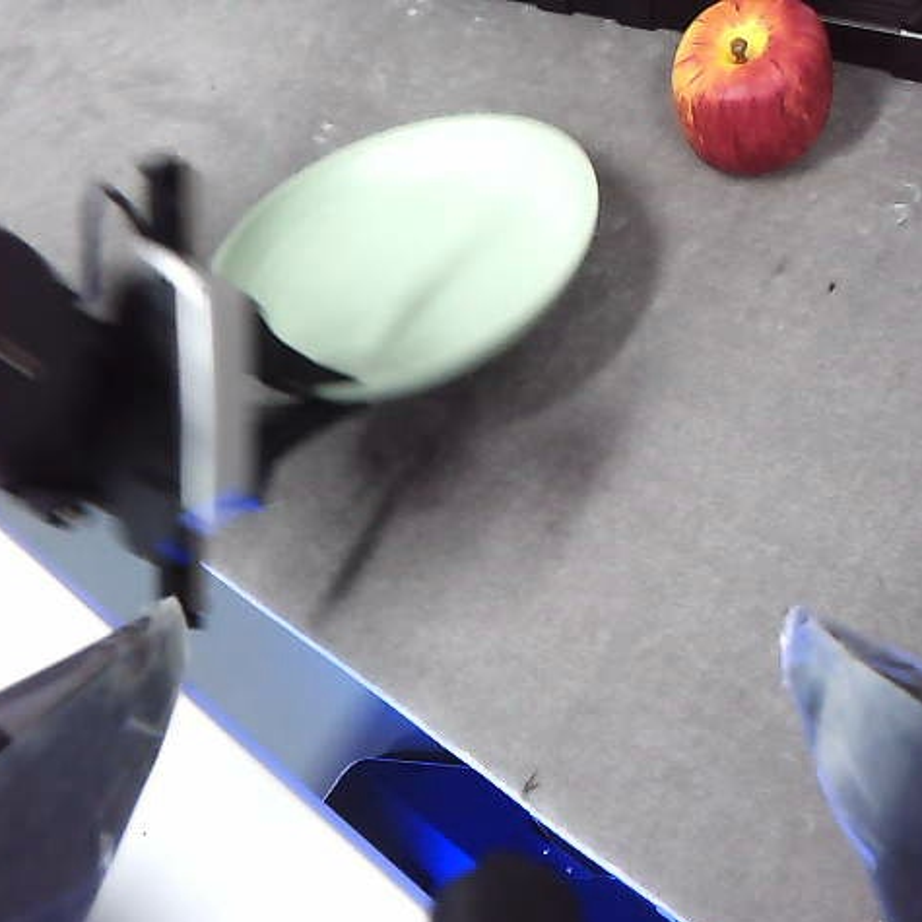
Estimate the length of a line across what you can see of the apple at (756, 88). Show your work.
Real span: about 6.6 cm
Edge pixels: (672, 88), (831, 88)
Span in pixels = 831 - 672 = 159 px
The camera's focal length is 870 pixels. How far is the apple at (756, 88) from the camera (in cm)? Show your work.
Depth = focal length * real span / span in pixels = 870 * 6.6 / 159 = 36.1 cm
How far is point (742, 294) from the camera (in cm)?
39.5
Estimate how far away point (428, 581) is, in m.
0.387
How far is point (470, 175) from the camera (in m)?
0.466
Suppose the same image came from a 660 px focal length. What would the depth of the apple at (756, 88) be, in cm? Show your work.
Depth = focal length * real span / span in pixels = 660 * 6.6 / 159 = 27.4 cm
